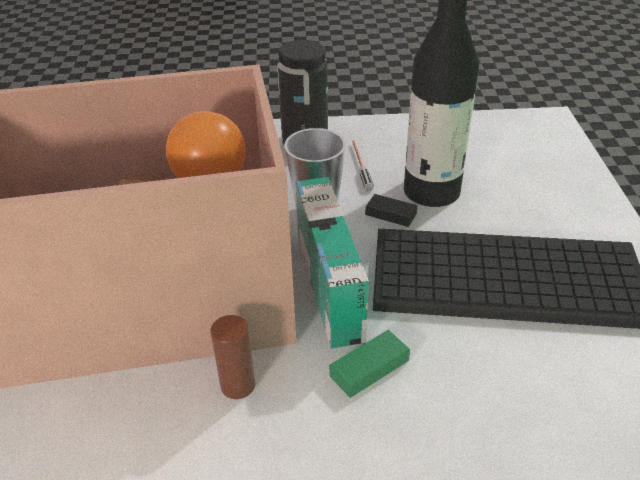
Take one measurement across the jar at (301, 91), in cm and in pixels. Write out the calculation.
Real span ≈ 6.7 cm
Opposite edges: (279, 93), (327, 90)
Apparent span = √((327 - 279)² + (93 - 90)²) = 48 px
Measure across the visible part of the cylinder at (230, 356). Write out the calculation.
Real span ≈ 3.3 cm
Opposite edges: (216, 359), (251, 354)
Apparent span = √((251 - 216)² + (359 - 354)²) = 35 px
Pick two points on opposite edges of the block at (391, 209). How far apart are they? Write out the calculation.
Real span ≈ 6.2 cm
Opposite edges: (368, 203), (414, 216)
Apparent span = √((414 - 368)² + (216 - 203)²) = 48 px
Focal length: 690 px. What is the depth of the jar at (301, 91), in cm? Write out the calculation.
Distance from the camera = focal length × real span / apparent span = 690 × 6.7 / 48 = 96.3 cm
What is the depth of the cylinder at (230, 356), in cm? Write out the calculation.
Distance from the camera = focal length × real span / apparent span = 690 × 3.3 / 35 = 65.1 cm
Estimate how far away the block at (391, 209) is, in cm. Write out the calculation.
Distance from the camera = focal length × real span / apparent span = 690 × 6.2 / 48 = 89.1 cm
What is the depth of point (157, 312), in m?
0.65
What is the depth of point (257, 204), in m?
0.59
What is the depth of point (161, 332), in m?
0.67
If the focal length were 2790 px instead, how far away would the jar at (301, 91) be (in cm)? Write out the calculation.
Distance from the camera = focal length × real span / apparent span = 2790 × 6.7 / 48 = 389.4 cm
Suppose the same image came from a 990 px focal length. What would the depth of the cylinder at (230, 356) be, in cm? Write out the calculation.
Distance from the camera = focal length × real span / apparent span = 990 × 3.3 / 35 = 93.3 cm
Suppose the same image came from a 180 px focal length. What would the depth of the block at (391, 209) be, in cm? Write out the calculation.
Distance from the camera = focal length × real span / apparent span = 180 × 6.2 / 48 = 23.2 cm
